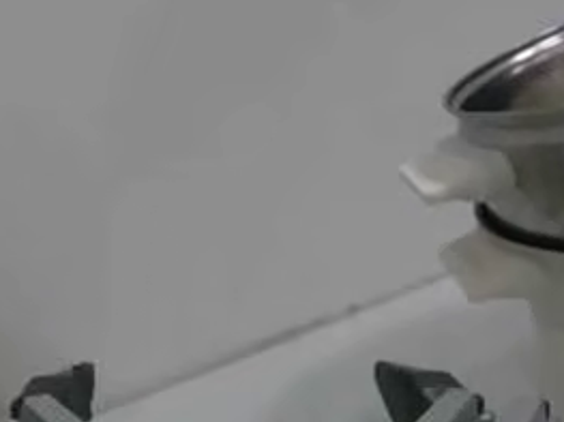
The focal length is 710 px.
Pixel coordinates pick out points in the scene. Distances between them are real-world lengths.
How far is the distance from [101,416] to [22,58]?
1.233ft

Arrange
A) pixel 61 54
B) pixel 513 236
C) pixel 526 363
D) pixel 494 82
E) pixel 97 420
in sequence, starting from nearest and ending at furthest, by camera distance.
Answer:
pixel 513 236
pixel 494 82
pixel 526 363
pixel 61 54
pixel 97 420

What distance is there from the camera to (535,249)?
368mm

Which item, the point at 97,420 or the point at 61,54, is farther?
the point at 97,420

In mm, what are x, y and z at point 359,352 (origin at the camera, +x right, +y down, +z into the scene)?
(68, 129, 658)

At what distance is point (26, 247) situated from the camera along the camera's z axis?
2.298ft

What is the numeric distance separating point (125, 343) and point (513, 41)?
0.493 meters

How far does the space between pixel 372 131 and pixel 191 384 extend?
1.030 feet

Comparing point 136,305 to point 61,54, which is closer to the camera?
point 61,54

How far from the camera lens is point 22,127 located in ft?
2.214

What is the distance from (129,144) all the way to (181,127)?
54mm

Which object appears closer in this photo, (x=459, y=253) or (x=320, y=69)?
(x=459, y=253)

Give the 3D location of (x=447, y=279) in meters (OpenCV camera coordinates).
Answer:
(0.164, 0.069, 0.739)

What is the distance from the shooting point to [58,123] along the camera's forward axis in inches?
26.69

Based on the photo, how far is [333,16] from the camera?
68.3cm

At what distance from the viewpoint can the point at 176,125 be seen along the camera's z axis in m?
0.690

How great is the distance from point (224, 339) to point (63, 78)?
315 mm

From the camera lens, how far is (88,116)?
67.9 centimetres

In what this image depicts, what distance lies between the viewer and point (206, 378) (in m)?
0.719

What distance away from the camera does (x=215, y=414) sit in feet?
2.104

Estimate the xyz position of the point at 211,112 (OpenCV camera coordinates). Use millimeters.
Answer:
(-71, -97, 691)

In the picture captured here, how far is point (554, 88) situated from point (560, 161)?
19.8cm

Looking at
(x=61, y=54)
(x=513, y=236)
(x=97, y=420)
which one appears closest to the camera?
(x=513, y=236)
